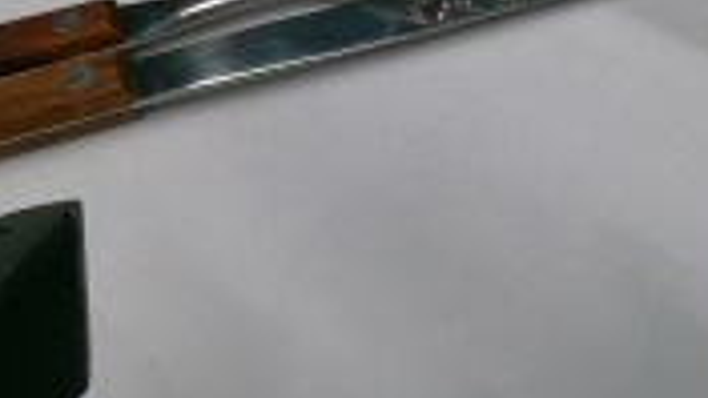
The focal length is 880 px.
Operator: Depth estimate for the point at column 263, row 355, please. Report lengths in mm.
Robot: About 139 mm.
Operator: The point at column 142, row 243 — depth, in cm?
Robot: It's roughly 15 cm from the lens.
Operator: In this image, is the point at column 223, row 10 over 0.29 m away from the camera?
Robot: no
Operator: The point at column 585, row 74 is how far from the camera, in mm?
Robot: About 171 mm from the camera.
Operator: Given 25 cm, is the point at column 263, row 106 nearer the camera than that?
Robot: yes
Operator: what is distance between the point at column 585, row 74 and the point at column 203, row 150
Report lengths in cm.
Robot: Approximately 8 cm.
